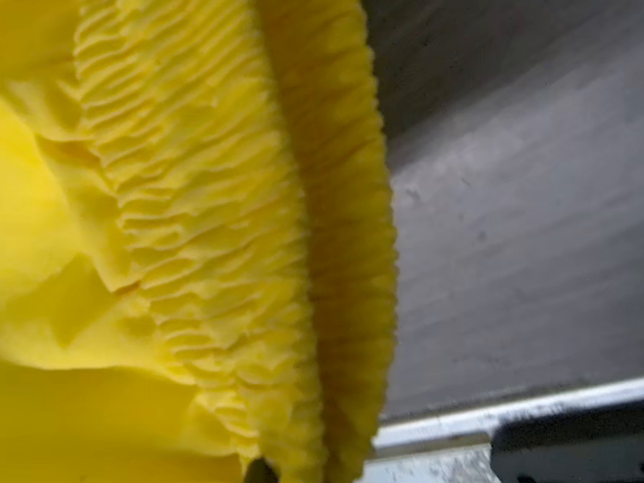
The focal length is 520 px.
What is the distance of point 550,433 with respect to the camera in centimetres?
17.8

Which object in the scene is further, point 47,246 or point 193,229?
point 47,246

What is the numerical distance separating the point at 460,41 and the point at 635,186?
53 millimetres

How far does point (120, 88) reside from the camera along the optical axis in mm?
97

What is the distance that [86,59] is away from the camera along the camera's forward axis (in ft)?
0.33

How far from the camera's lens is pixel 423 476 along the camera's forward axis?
225mm

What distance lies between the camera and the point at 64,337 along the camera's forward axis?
0.18 m

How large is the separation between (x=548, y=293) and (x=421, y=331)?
0.144ft

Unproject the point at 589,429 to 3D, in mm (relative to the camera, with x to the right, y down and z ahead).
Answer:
(85, 56, 169)

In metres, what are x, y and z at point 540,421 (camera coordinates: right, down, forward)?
(0.074, 0.057, 0.181)

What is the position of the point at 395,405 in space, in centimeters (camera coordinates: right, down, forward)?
(2.8, 5.9, 20.6)

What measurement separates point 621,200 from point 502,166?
29mm

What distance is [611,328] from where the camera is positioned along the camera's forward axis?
0.491 feet

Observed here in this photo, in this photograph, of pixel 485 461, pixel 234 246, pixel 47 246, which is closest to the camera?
pixel 234 246

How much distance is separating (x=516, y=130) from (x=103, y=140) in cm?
9.4

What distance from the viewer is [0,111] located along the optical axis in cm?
14.4

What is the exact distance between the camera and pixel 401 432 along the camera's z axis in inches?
8.39

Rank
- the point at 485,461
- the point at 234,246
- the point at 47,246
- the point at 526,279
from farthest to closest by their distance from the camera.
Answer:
the point at 485,461, the point at 47,246, the point at 526,279, the point at 234,246

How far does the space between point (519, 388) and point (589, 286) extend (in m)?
0.05

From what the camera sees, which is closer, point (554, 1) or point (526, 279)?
point (554, 1)

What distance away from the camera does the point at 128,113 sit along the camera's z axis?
0.317ft
